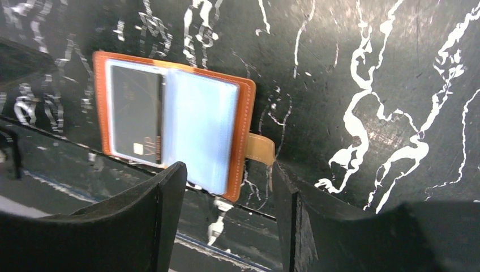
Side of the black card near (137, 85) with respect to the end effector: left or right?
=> left
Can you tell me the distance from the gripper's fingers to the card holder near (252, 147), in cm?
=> about 7.0 cm
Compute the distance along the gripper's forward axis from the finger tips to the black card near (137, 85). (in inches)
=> about 3.7 in
